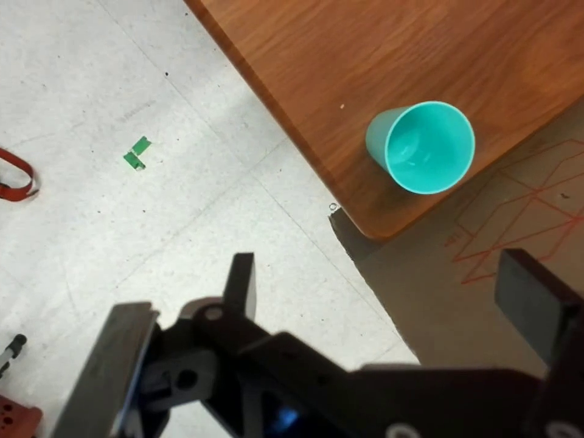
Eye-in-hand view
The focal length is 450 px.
closer to camera: the spot at pixel (15, 337) or the spot at pixel (365, 182)?

spot at pixel (365, 182)

closer to camera: the spot at pixel (500, 17) or the spot at pixel (340, 312)?

spot at pixel (500, 17)

closer to camera: the spot at pixel (392, 278) or the spot at pixel (339, 375)?

spot at pixel (339, 375)

Looking at this photo, what's the depth of the spot at pixel (564, 123) (centimeters)? Digits only.

33.0

